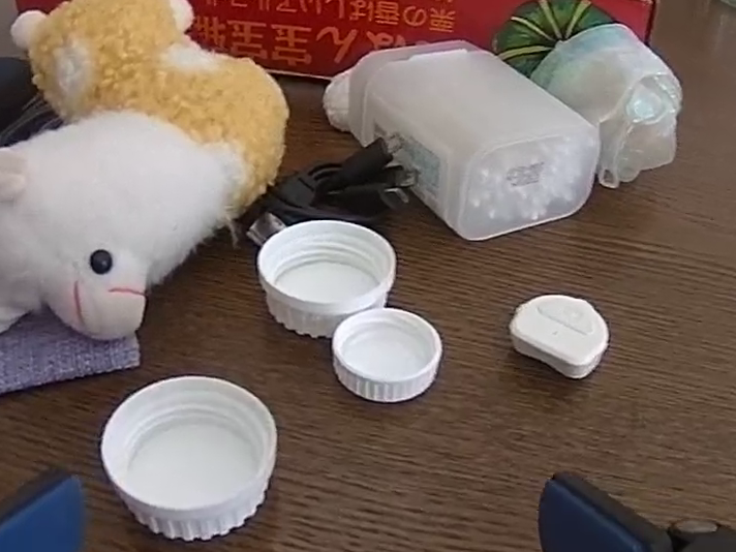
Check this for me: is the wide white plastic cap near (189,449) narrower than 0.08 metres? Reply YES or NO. YES
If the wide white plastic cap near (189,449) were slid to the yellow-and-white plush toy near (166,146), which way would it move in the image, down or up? Up
